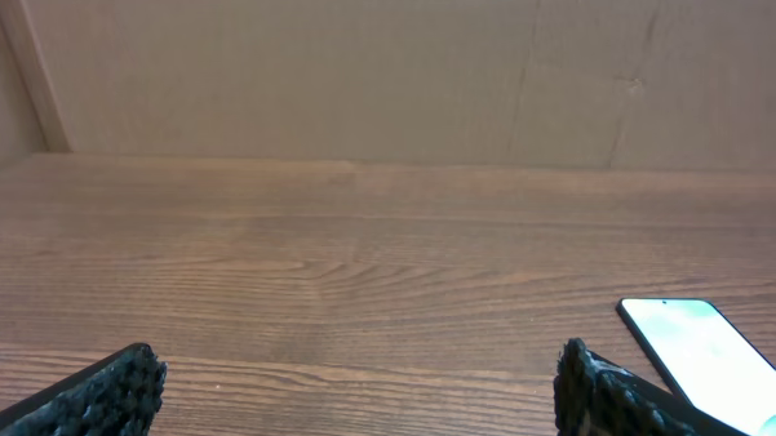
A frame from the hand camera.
Lining up the fingers on the phone means moving them 24.4 cm to the right and 14.8 cm down.
Along the tool axis, the phone sits beyond the tool tip by 14.3 cm.
